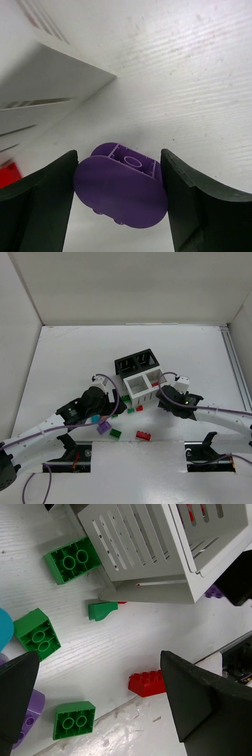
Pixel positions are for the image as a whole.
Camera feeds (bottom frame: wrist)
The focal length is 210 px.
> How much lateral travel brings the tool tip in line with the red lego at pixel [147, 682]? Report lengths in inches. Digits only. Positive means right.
2.4
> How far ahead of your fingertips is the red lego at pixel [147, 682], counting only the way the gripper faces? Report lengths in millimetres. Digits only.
39
